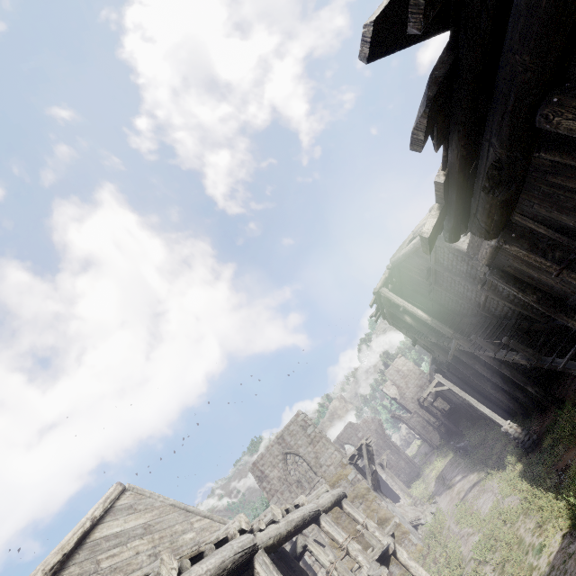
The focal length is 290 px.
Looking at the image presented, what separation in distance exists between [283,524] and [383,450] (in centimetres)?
3875

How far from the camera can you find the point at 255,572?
6.46 meters

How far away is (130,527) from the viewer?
8055 mm

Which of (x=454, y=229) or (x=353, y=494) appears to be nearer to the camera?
(x=454, y=229)

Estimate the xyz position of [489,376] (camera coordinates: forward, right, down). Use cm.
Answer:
(1672, 1168, 515)

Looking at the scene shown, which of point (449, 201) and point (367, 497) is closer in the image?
point (449, 201)

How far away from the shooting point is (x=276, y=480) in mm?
21797

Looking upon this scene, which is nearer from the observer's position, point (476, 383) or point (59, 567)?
point (59, 567)

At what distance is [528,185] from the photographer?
6.12 metres

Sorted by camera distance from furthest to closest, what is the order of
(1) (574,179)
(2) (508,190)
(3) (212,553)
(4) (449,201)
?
(3) (212,553)
(1) (574,179)
(4) (449,201)
(2) (508,190)

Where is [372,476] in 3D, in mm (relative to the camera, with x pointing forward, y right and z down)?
(20750, 6063, 13585)

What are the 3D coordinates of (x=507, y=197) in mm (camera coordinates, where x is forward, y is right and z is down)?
(3928, 2989, -1234)

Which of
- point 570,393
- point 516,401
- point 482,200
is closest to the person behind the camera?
point 482,200

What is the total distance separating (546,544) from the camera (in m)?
7.17

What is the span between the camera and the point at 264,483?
22.0 meters

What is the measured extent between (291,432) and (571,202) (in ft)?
74.3

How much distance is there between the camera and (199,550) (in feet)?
20.2

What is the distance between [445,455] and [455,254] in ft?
90.1

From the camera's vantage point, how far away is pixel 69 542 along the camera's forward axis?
6812 millimetres

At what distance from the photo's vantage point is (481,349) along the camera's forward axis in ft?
49.0

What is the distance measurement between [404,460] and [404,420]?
5.00 meters

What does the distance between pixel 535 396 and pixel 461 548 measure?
34.4ft

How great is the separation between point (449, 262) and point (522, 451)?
9622 mm
